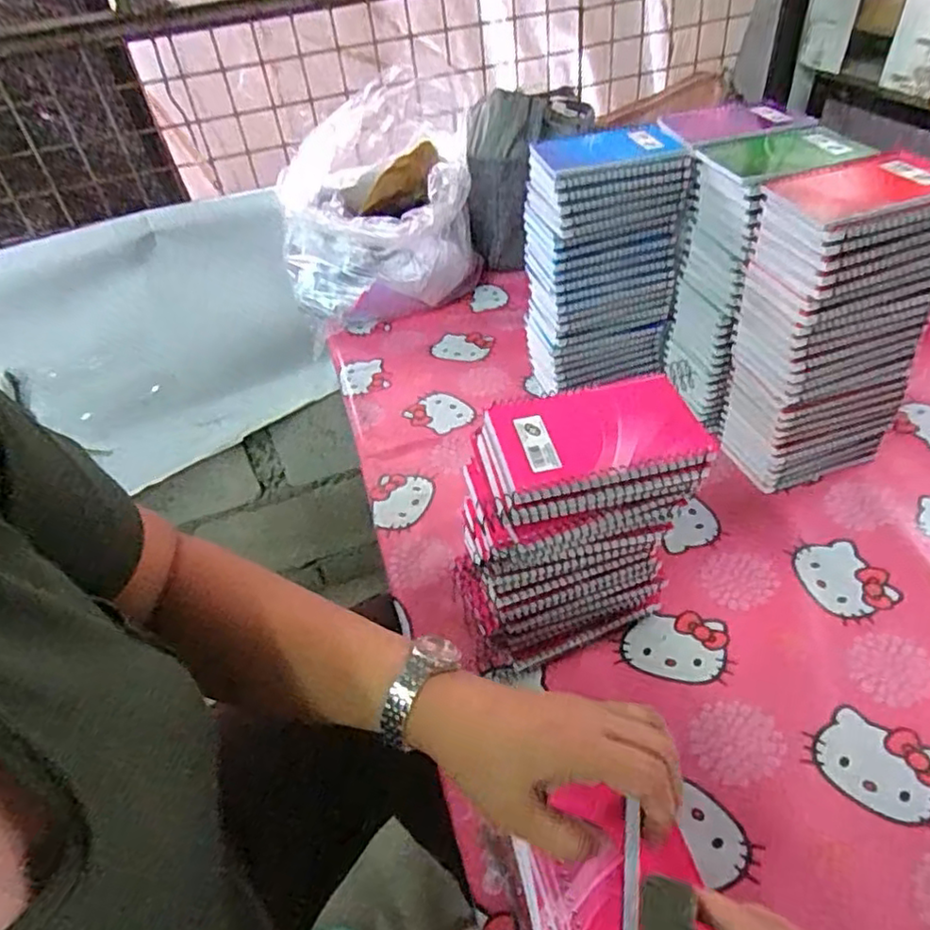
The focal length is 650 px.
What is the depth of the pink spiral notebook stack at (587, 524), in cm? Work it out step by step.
Endpoints: (569, 390), (569, 653)
True span ≈ 20.4 cm
Apparent span = 653 - 390 = 263 px
Depth = focal length * true span / apparent span = 650 * 20.4 / 263 = 50.4 cm
